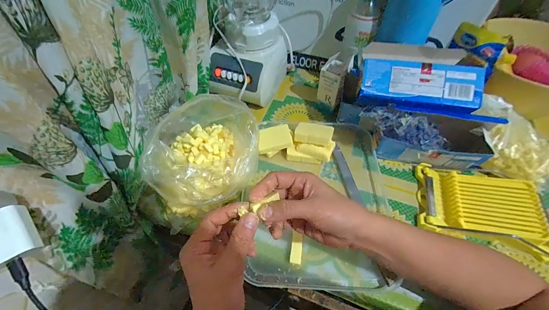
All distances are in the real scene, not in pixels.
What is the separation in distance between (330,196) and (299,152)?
0.21 m

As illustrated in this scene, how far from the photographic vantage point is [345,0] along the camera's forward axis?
1.730 ft

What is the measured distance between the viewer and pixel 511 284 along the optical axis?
0.29 m

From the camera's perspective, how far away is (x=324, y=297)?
413mm

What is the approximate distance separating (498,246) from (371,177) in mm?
205

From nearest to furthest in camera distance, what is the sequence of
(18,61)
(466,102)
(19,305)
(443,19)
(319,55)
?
1. (18,61)
2. (19,305)
3. (466,102)
4. (443,19)
5. (319,55)

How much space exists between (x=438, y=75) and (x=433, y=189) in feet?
0.61

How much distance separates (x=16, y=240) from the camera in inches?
8.23

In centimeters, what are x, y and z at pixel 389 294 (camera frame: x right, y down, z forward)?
(15.8, 19.2, 36.4)

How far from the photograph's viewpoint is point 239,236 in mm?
255

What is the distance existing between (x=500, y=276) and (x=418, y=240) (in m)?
0.10

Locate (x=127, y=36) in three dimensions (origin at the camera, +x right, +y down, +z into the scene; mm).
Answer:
(-179, -144, 312)

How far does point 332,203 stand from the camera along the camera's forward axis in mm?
277

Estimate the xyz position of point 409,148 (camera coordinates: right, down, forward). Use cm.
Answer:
(23.0, -1.1, 45.4)

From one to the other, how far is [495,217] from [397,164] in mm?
159

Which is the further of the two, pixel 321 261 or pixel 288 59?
pixel 288 59

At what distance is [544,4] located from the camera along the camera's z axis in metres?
0.65

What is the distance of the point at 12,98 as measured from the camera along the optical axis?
183 millimetres

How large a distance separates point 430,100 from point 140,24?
0.42 meters

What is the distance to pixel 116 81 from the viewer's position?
29.8 cm

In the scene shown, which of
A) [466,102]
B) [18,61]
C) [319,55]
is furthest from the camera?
[319,55]

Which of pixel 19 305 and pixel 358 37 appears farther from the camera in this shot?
pixel 358 37

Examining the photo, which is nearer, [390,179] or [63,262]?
[63,262]
